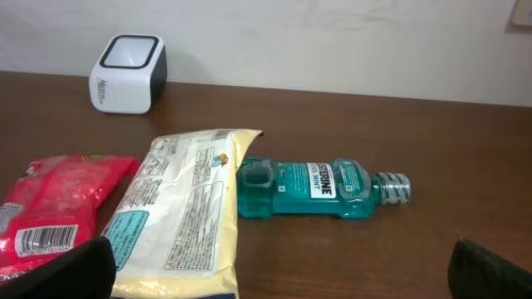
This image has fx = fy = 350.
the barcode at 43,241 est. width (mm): 22
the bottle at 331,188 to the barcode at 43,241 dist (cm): 24.4
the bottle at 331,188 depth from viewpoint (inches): 13.1
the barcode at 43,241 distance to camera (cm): 26.4
